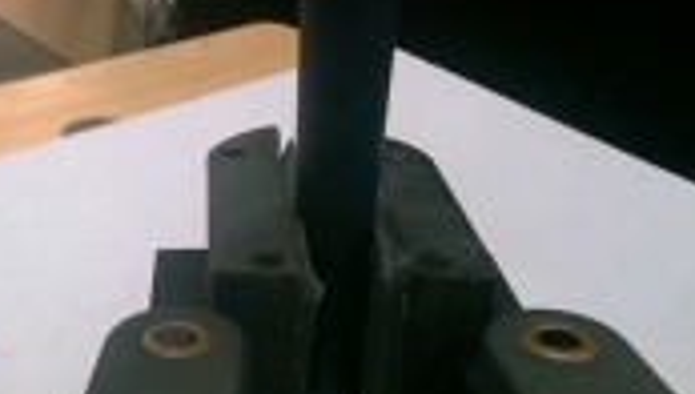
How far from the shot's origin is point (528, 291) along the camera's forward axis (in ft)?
1.367

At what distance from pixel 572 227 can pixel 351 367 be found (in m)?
0.403

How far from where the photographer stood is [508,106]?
23.50 inches

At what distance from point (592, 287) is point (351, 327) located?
361 millimetres

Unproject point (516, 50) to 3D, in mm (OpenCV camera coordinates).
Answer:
(199, -177, 1090)

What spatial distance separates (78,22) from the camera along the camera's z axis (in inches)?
78.21

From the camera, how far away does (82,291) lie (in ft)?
1.112

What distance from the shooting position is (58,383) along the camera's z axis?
0.294 meters

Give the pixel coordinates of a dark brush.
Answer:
(351,18)

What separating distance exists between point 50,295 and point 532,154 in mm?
313

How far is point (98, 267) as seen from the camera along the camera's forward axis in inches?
13.96

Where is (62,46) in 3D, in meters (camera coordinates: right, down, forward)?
(-0.699, -0.370, 2.067)

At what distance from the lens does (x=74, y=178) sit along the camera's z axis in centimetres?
40.7

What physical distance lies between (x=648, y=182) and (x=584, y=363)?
493 millimetres

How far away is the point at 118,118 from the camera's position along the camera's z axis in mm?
506
